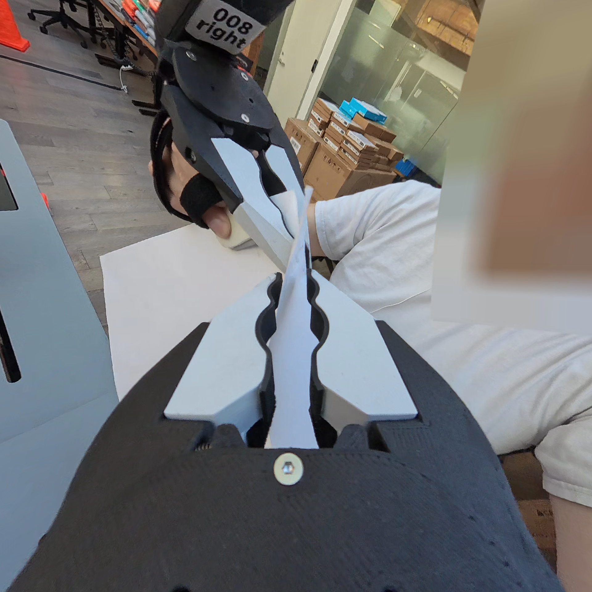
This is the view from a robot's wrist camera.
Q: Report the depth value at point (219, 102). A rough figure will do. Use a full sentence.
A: Point (219, 102) lies at roughly 6 inches from the camera.
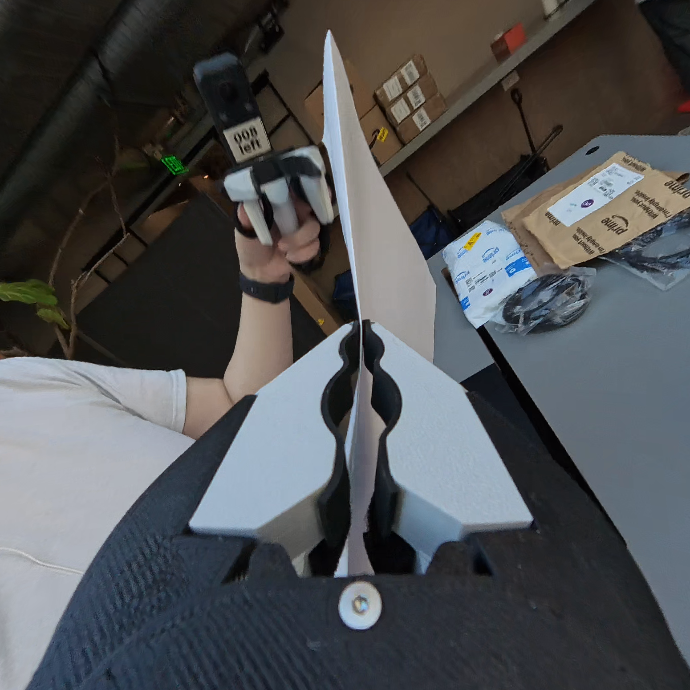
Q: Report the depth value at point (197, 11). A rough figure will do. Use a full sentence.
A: Point (197, 11) lies at roughly 101 inches from the camera.
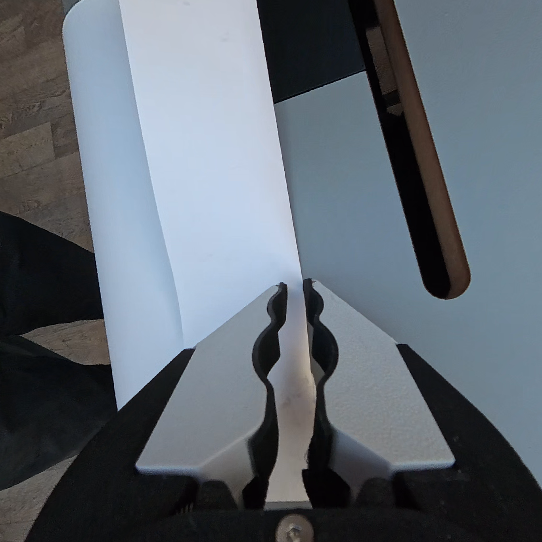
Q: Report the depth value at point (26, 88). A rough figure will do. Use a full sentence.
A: Point (26, 88) lies at roughly 59 inches from the camera.
